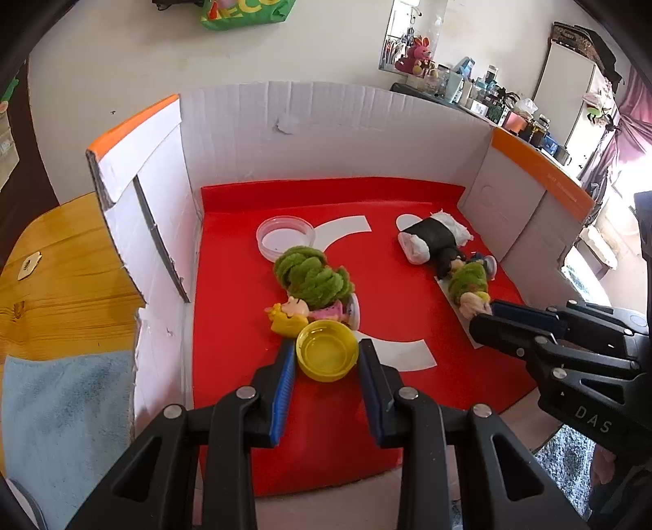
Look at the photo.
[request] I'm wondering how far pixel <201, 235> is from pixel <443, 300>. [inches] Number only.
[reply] 7.2
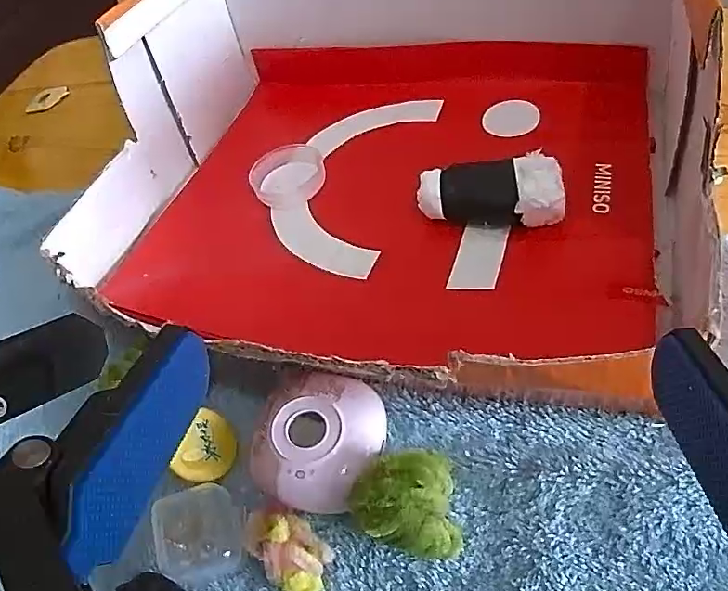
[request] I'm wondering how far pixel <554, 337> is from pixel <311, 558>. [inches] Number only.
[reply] 4.3
